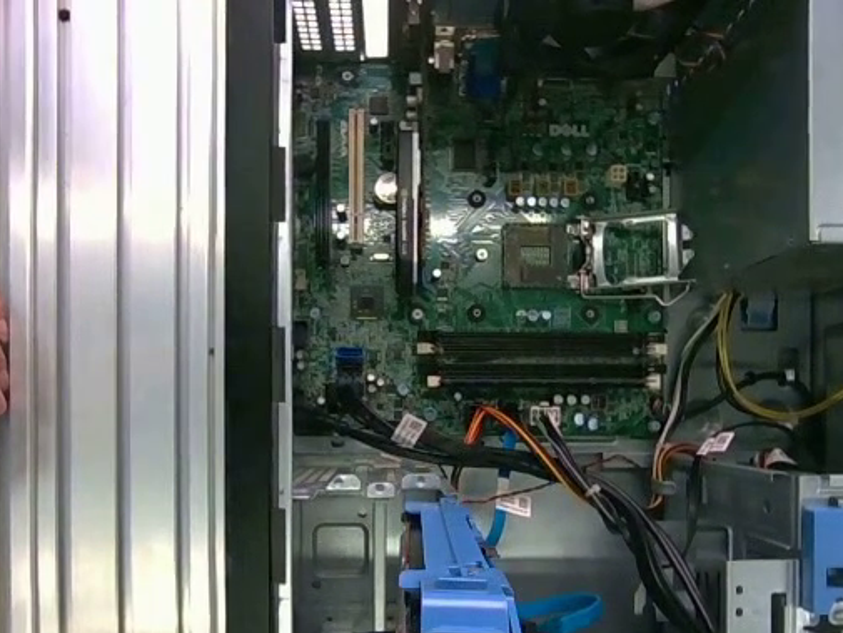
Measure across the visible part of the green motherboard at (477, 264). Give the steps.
Physical span ~ 22.4 cm
Edges: (475, 403), (482, 40)
Span in pixels = sqrt((482 - 475)**2 + (403 - 40)**2) = 363 px
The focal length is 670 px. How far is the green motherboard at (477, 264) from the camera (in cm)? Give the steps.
Depth = focal length * physical span / span in pixels = 670 * 22.4 / 363 = 41.3 cm
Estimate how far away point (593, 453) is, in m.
0.447
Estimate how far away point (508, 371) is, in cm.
42.7
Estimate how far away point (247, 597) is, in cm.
27.3
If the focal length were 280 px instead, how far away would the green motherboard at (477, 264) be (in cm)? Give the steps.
Depth = focal length * physical span / span in pixels = 280 * 22.4 / 363 = 17.3 cm
